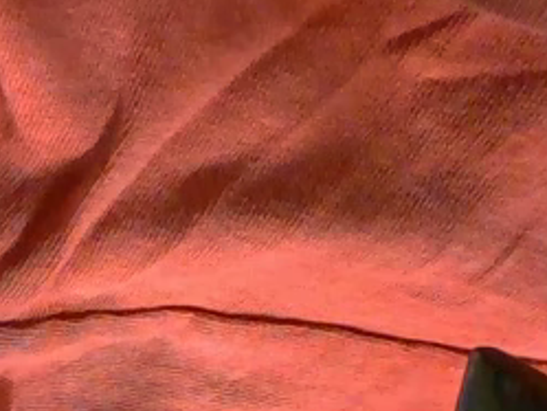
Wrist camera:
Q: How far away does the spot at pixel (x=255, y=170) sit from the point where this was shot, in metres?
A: 0.115
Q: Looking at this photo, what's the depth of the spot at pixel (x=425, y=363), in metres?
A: 0.144
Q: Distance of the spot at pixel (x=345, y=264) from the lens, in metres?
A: 0.127
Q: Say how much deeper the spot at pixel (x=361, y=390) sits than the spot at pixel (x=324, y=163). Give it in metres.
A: 0.028
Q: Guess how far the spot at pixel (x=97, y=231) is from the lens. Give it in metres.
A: 0.112
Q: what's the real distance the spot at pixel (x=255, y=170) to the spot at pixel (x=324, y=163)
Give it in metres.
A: 0.011
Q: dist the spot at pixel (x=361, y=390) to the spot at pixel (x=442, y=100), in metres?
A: 0.059
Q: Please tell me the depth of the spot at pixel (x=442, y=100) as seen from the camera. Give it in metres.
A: 0.118
